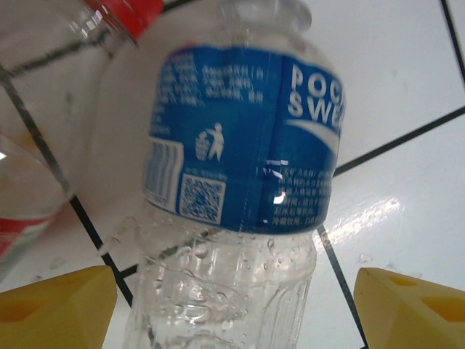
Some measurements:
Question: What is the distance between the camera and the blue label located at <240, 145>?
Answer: 7.0 cm

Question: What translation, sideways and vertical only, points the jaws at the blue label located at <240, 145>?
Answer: 0.1 cm to the right, then 4.8 cm up

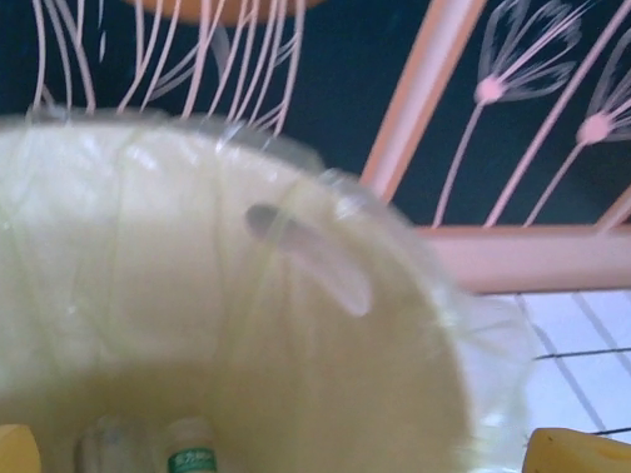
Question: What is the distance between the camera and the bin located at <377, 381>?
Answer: 24.3 cm

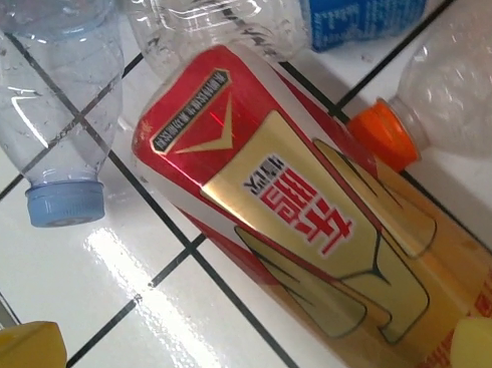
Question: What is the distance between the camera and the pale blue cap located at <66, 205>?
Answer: 16.9 cm

